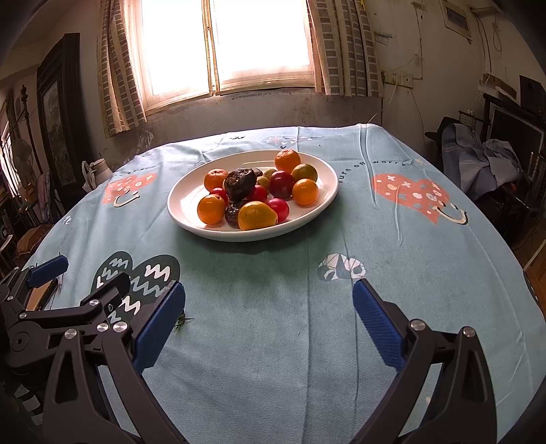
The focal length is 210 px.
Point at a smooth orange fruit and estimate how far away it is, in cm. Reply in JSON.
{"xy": [304, 190], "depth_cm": 26.7}
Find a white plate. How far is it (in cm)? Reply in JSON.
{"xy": [184, 196], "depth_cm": 31.6}
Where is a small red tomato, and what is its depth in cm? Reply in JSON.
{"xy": [277, 204], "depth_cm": 24.6}
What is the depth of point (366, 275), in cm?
17.8
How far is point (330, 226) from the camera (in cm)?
24.2
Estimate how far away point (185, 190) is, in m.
0.33
